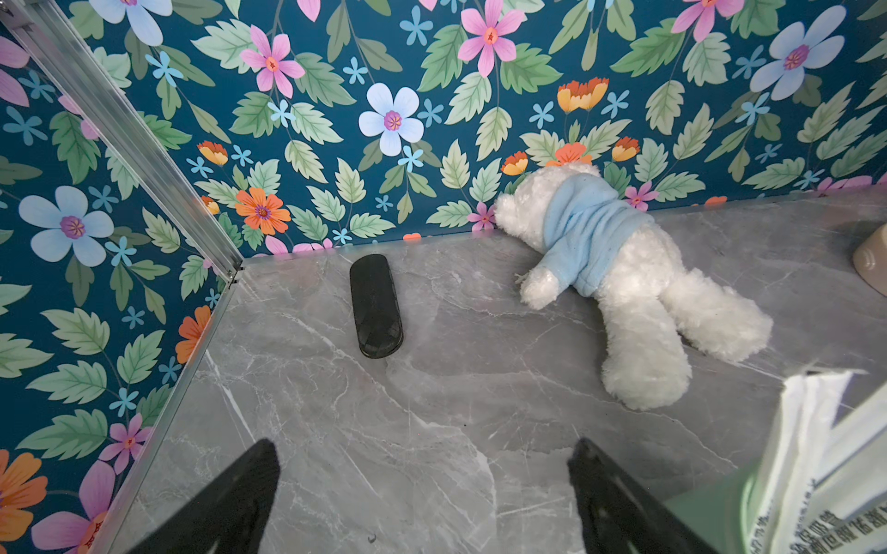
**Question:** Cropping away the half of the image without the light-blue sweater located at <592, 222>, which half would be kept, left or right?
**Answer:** right

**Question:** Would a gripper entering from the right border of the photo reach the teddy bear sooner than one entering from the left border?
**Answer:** yes

